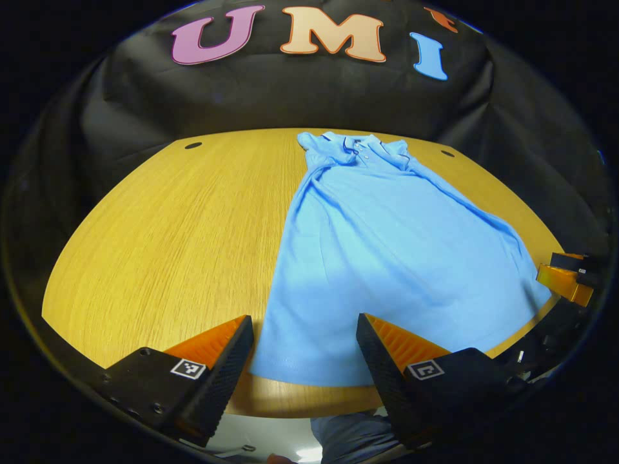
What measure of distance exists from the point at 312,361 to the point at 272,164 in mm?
363

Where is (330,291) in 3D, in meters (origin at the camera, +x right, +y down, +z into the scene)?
(0.019, 0.062, 0.180)

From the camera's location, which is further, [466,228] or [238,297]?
[466,228]

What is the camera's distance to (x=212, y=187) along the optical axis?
0.30 m

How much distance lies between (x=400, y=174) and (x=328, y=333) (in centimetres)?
33.9

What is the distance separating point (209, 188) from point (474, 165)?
803 millimetres

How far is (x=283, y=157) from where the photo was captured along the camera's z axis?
15.65 inches

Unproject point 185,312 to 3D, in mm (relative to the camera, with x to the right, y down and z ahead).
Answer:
(-115, 85, 152)

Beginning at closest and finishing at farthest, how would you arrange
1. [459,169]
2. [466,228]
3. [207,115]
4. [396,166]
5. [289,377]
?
1. [289,377]
2. [466,228]
3. [396,166]
4. [459,169]
5. [207,115]

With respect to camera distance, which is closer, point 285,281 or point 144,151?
point 285,281

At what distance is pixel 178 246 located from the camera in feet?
0.69

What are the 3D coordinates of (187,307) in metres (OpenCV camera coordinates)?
(-0.114, 0.080, 0.157)

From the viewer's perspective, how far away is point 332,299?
0.569ft

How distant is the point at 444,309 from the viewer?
0.520ft

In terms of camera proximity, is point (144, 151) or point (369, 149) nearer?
point (369, 149)

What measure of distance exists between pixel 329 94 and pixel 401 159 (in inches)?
14.58

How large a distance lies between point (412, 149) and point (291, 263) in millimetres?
547

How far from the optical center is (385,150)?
425mm

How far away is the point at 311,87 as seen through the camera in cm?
48.1

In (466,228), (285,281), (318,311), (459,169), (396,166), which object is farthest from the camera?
(459,169)

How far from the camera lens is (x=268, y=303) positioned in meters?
0.17

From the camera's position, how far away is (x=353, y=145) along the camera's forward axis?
44.3 centimetres

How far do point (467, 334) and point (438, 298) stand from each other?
6.0cm
